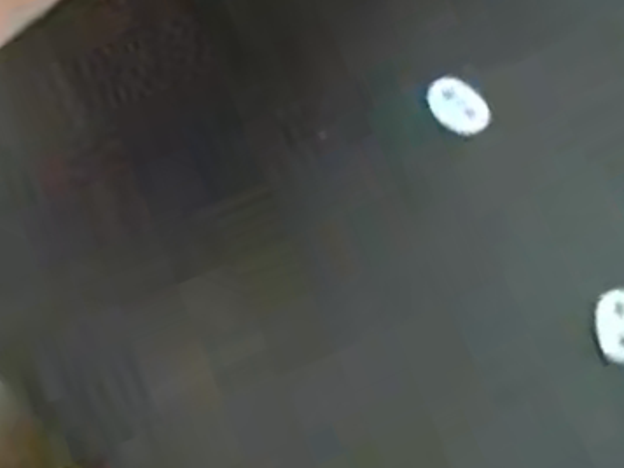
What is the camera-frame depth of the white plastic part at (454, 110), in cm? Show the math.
Opposite edges: (432, 82), (483, 131)
Physical size parallel to the image plane ≈ 2.5 cm
Size in pixels = sqrt((483 - 432)^2 + (131 - 82)^2) = 71 px
Focal length ≈ 1170 px
Distance from the camera = focal length * physical size / size in pixels = 1170 * 2.5 / 71 = 41.2 cm
